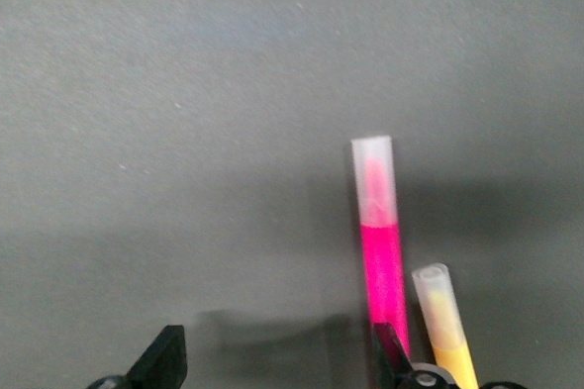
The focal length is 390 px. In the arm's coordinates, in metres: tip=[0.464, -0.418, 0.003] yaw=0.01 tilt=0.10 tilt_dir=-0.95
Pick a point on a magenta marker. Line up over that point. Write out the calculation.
Magenta marker: pixel (382, 275)
Going straight down, the gripper lands at: (280, 341)
Gap right in the image: about 0.043 m
Gap up in the image: about 0.034 m
Image right, in the arm's axes = (cos(yaw), sin(yaw)) = (cos(0.01), sin(0.01)) = (1.000, 0.010)
Image up, in the arm's axes = (-sin(yaw), cos(yaw)) = (-0.010, 1.000)
Move = gap right * image right + gap up * image up = 0.043 * (1.000, 0.010) + 0.034 * (-0.010, 1.000) = (0.043, 0.034) m
New position = tip + move = (0.464, -0.418) + (0.043, 0.034) = (0.507, -0.384) m
Distance to move = sqrt(0.043^2 + 0.034^2) = 0.055 m
Lined up already (within 0.02 m)? 0.055 >= 0.02, so no
